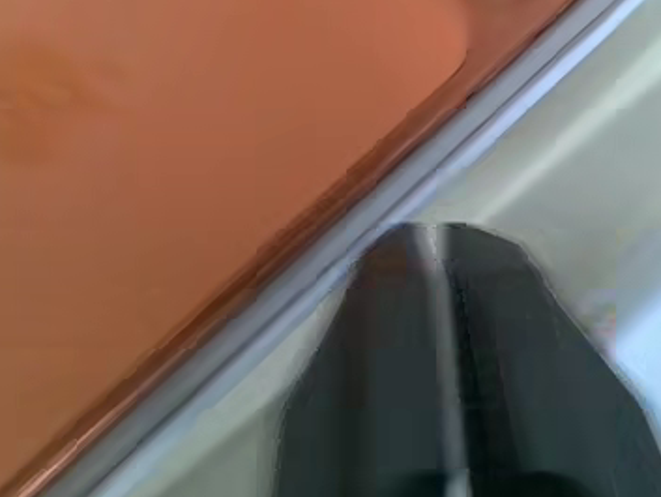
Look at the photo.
Check whether the distance from the camera to point 64,449 exceeds 14 cm. No
How far does point 341,299 sit from point 536,175 in centimeters? approx 7.2 cm
Based on this photo, what's the distance between point 566,344 and point 487,135 in centimeters? Best guess: 6.5 cm.
